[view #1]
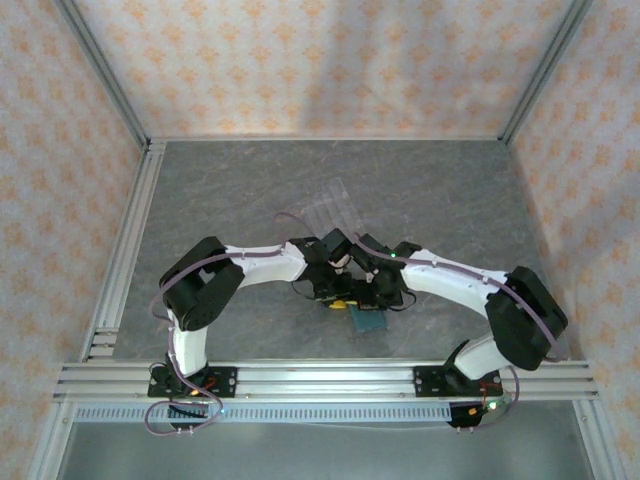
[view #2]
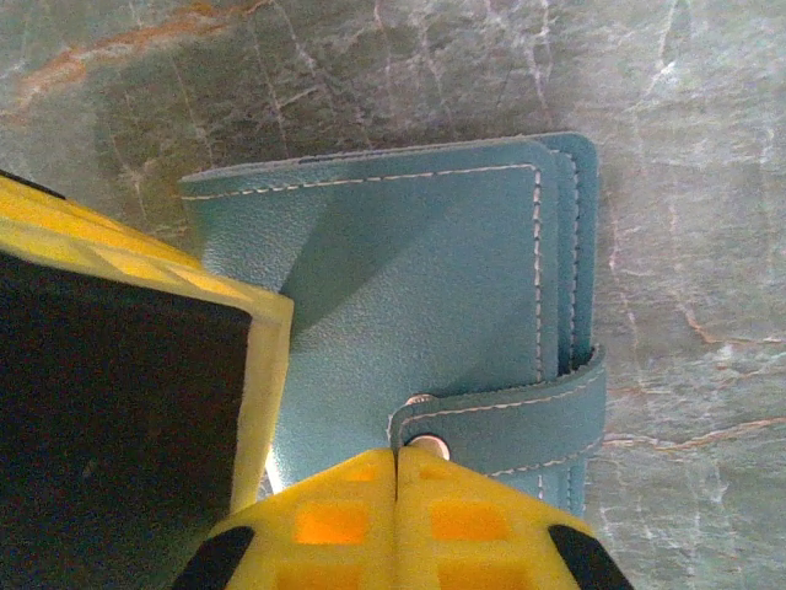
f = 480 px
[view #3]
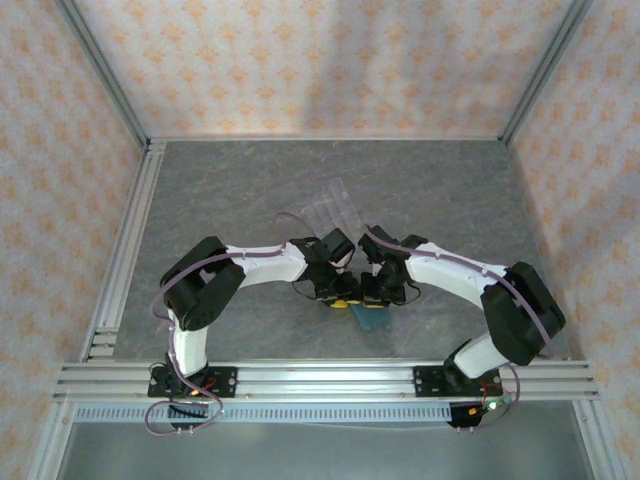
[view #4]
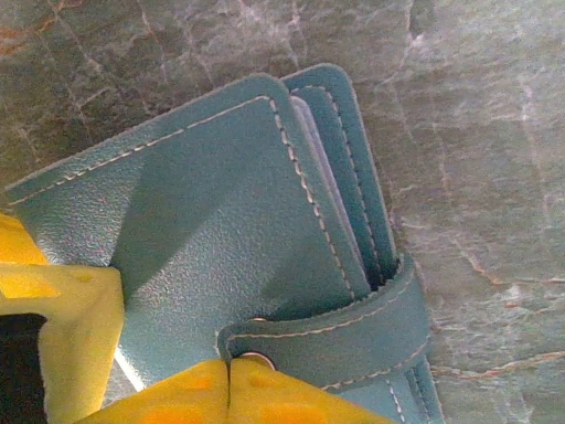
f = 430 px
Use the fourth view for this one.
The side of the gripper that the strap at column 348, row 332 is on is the right.
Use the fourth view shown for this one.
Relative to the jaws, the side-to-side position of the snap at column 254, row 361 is 4 mm right.
